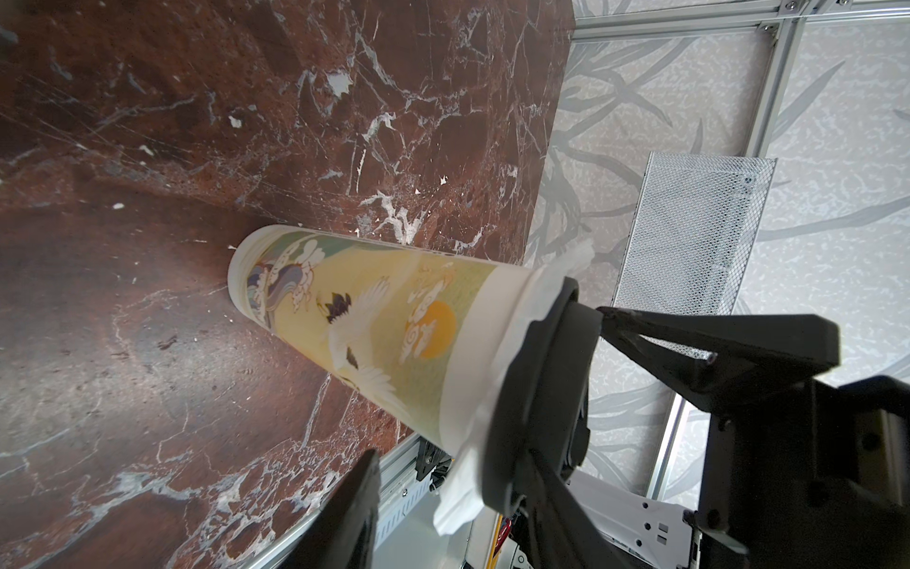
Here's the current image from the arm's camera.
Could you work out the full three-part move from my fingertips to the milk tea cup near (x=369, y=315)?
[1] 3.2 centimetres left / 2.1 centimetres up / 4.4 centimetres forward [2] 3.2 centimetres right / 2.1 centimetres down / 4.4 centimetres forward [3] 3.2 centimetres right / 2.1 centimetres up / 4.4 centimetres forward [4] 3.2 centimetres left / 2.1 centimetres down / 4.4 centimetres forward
[1]

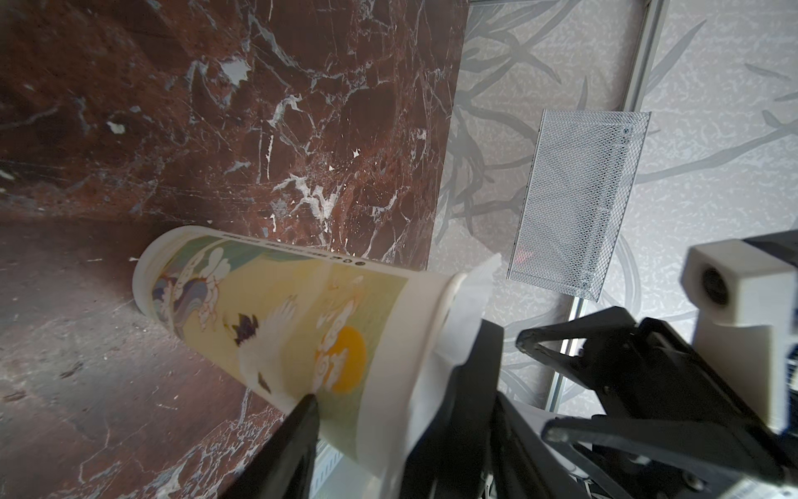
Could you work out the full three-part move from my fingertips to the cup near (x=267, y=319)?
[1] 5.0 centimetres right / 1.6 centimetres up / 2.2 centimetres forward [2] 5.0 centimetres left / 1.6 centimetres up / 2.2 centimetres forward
[2]

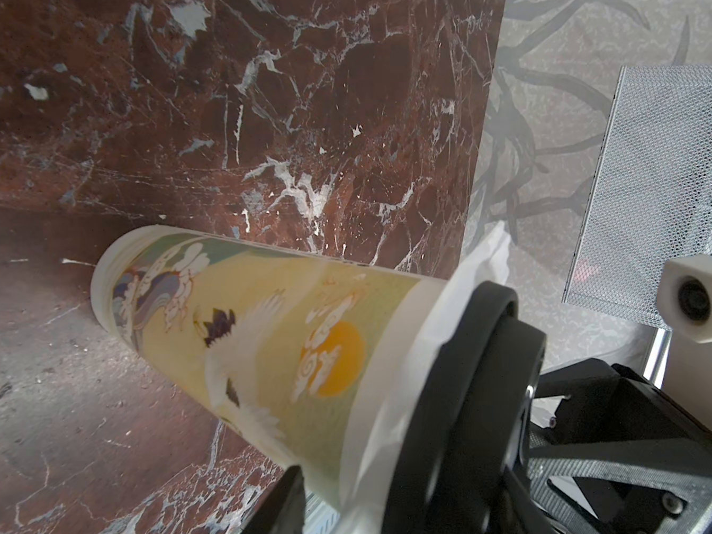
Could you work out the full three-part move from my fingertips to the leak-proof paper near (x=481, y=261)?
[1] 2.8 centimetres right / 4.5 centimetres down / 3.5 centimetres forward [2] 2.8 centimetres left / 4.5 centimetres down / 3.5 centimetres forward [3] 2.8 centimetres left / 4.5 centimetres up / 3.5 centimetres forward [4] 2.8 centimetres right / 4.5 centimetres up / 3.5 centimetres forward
[4]

